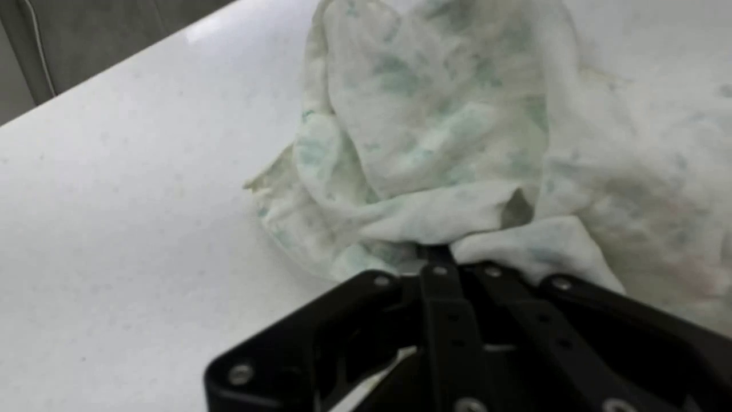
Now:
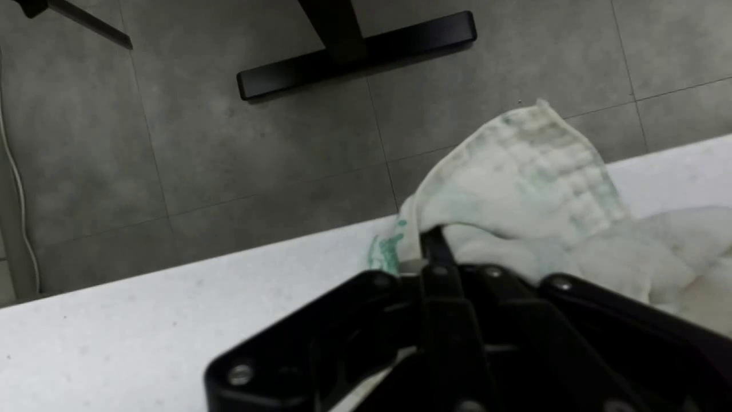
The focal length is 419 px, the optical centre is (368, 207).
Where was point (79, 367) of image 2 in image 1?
[100, 157]
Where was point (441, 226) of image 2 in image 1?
moved
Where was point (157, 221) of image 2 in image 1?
hidden
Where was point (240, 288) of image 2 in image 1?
[233, 48]
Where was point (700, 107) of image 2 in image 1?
out of view
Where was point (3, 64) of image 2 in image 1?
[39, 26]
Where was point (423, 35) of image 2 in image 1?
out of view
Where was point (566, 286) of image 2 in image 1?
on the gripper
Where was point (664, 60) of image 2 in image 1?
out of view
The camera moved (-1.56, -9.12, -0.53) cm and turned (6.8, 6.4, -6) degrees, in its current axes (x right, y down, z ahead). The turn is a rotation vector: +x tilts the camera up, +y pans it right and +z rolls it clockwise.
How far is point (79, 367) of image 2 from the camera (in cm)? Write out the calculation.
In image 1: (100, 157)
Lens distortion: small
With the camera's turn undone = (100, 157) rotated by (-6.8, -6.4, 6) degrees = (37, 173)
Disparity in y = 173 - 367 = -194 px
Pixels from centre = 173 - 207 = -34 px
Depth = (focal length · move down - pixels from centre · move ahead) / disparity = (419 · (-9.12) - (-34) · (-0.53)) / (-194) = (-3821.28 - 18.02) / (-194) = -3839.3 / (-194) = 19.8 cm
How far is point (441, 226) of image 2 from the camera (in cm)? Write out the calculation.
In image 1: it moved, so can't triangulate
Estimated depth ≈ 16.2 cm
